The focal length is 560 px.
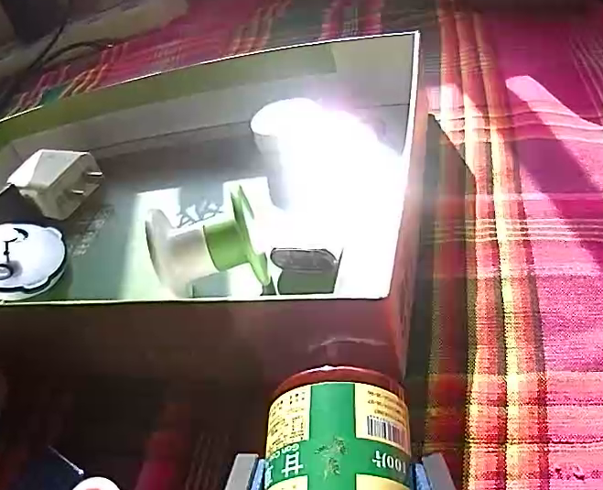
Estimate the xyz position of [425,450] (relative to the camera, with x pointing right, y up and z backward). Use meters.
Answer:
(0.030, -0.049, -0.127)

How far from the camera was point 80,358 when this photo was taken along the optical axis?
166 mm

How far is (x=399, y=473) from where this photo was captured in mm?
100

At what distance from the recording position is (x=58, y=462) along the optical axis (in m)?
0.13

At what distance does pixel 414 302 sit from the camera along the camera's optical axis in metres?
0.16

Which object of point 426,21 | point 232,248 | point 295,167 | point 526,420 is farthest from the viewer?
point 426,21

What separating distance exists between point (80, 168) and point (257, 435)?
169 mm

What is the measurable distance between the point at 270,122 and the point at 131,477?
143 millimetres

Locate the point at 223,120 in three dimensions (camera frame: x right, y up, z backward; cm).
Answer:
(-3.8, 6.1, -26.8)

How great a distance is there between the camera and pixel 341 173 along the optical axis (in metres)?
0.20

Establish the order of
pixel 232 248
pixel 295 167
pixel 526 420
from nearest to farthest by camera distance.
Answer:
pixel 526 420
pixel 232 248
pixel 295 167

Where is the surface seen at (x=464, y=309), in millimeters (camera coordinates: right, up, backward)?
(47, -18, -156)

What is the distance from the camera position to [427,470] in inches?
4.03

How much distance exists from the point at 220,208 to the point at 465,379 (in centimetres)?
12.2

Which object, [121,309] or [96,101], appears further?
[96,101]

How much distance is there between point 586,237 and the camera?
0.17 m

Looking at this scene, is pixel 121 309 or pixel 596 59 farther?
pixel 596 59

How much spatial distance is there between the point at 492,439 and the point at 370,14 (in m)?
0.31

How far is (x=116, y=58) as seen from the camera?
0.43 m

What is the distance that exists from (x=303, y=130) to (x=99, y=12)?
0.39 meters

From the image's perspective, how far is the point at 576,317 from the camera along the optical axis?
0.473 ft

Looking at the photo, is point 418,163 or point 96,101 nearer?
point 418,163

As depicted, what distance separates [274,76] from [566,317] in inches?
6.52
